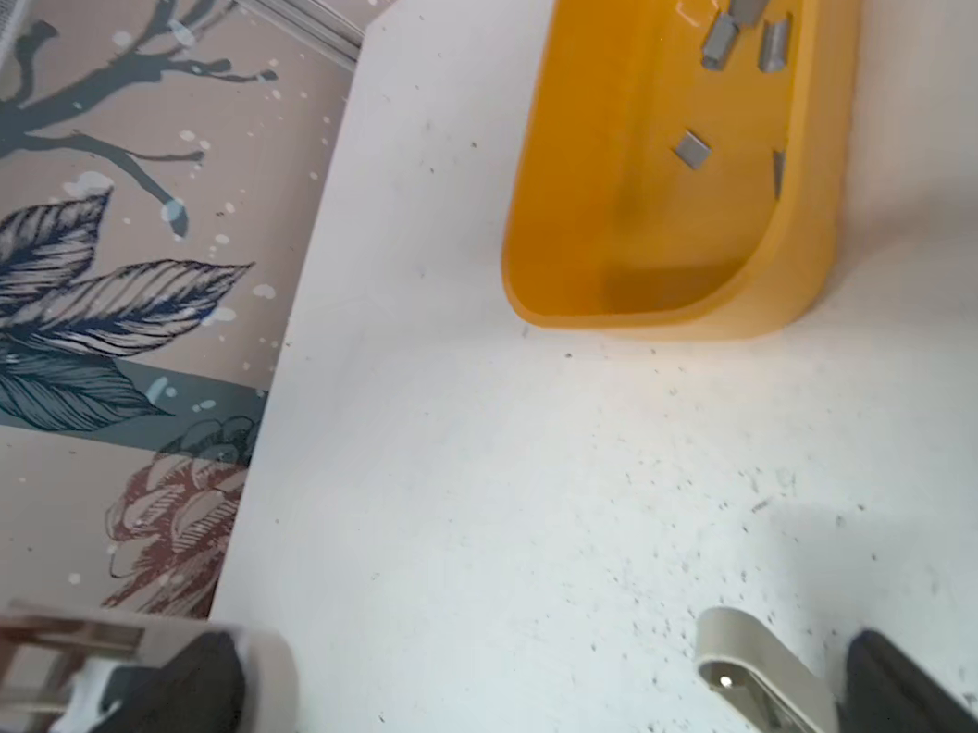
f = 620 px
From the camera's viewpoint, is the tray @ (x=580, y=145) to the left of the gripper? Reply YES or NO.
NO
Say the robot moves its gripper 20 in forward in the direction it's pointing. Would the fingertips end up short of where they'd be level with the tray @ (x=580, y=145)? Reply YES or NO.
NO
